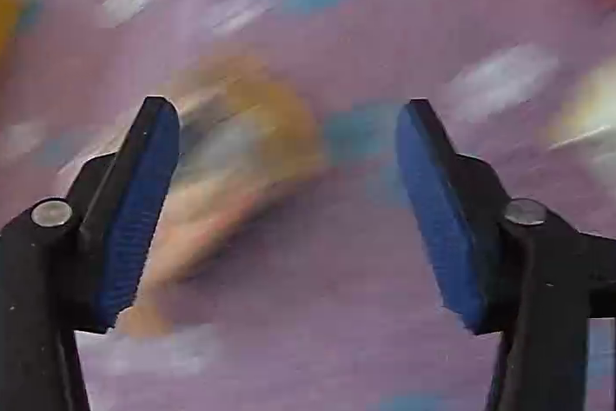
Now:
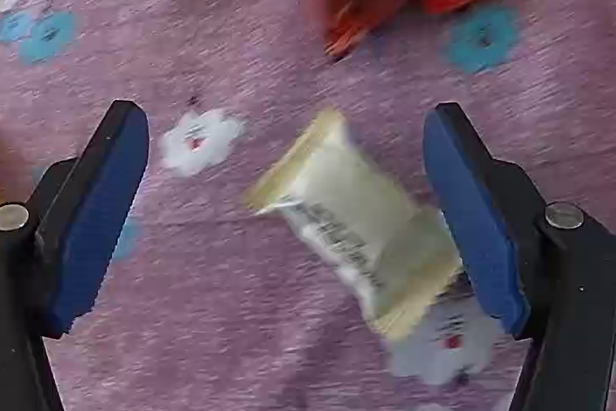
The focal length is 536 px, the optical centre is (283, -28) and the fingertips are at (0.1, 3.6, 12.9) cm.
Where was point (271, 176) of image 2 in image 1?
[572, 113]
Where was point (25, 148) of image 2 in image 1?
[326, 97]
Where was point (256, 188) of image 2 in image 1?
[559, 123]
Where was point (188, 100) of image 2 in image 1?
[484, 45]
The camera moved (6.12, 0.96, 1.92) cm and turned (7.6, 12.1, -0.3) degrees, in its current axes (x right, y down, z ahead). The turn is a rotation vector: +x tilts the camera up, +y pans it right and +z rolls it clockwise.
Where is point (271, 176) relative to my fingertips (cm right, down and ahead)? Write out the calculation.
In image 1: (572, 113)
Lens distortion: too large to triangulate
Depth ~ 13.1 cm
Right of the camera ~ -0.3 cm
Down from the camera ~ 5.3 cm
From the fingertips = (right, down, depth) - fingertips = (-0.3, 5.3, 13.1) - (0.1, 3.6, 12.9) = (-0.4, 1.7, 0.2) cm
Between the fingers? maybe
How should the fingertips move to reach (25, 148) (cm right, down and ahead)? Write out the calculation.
In image 1: (326, 97)
Lens distortion: too large to triangulate
Depth ~ 16.5 cm
Right of the camera ~ -9.0 cm
Down from the camera ~ 6.2 cm
From the fingertips = (right, down, depth) - fingertips = (-9.0, 6.2, 16.5) - (0.1, 3.6, 12.9) = (-9.1, 2.6, 3.6) cm
Between the fingers? no
